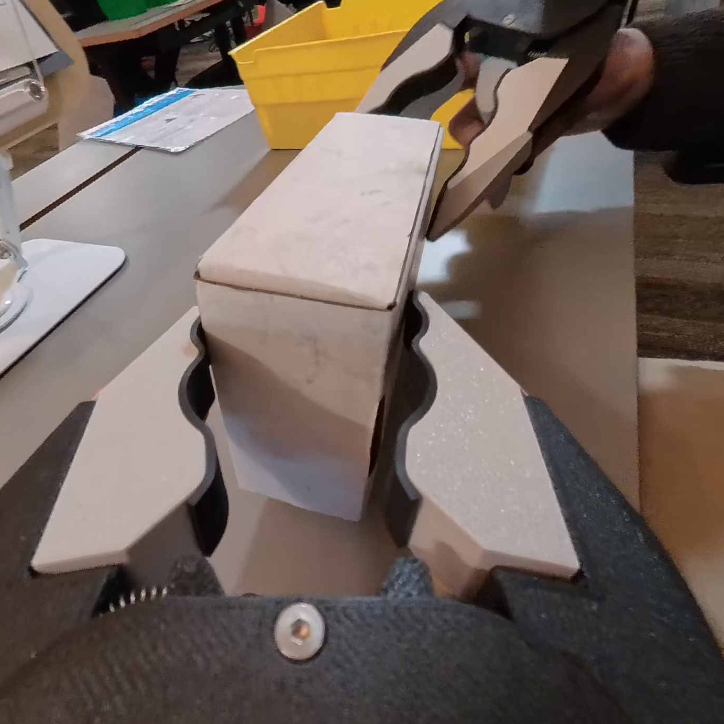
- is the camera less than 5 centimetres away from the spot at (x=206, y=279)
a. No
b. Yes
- a.
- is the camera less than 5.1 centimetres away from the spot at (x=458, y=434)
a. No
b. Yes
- a.
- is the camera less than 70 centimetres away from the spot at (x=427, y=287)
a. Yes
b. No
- a.
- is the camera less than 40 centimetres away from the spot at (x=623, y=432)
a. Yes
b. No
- a.
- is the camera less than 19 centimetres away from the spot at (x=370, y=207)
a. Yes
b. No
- a.
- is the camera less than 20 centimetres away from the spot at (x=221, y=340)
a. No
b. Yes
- b.
